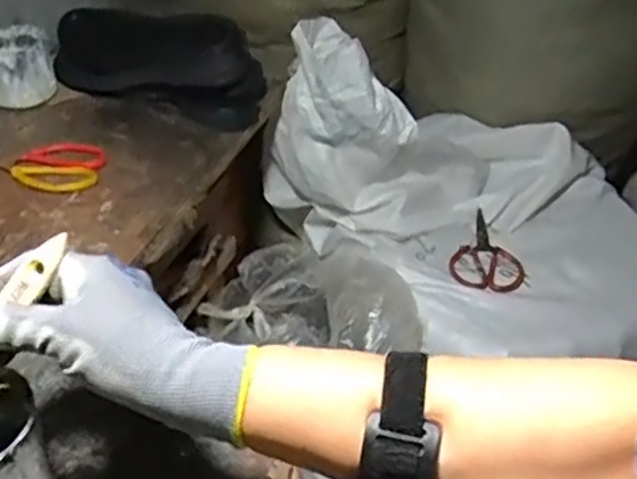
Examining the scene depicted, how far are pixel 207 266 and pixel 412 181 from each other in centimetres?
35.5

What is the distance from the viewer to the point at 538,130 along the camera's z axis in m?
1.290

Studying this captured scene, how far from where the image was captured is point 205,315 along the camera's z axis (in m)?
1.121

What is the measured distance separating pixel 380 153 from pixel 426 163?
0.083 metres

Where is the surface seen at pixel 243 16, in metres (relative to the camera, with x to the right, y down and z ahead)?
(-0.124, -0.368, 1.237)

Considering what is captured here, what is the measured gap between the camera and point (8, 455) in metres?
0.424

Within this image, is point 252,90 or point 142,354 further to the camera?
point 252,90

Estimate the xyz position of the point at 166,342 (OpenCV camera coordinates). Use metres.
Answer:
(-0.080, 0.055, 0.393)

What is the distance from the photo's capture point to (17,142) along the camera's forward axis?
3.046 feet

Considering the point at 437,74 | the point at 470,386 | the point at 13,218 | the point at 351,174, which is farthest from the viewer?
the point at 437,74

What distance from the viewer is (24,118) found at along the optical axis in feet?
3.228

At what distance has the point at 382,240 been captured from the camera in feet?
4.026

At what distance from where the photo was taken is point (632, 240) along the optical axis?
1.253 m

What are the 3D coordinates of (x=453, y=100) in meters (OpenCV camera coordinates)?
(0.245, -0.254, 1.363)

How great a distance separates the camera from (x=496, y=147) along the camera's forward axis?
1.313 meters

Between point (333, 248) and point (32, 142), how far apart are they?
0.577m

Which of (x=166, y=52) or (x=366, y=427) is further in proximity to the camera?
(x=166, y=52)

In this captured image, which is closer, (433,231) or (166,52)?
(166,52)

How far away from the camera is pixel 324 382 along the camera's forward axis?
373 millimetres

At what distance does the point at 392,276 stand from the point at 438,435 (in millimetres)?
746

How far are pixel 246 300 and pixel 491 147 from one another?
1.659 feet

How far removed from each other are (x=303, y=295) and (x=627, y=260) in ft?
1.789

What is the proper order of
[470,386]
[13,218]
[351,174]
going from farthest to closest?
[351,174], [13,218], [470,386]
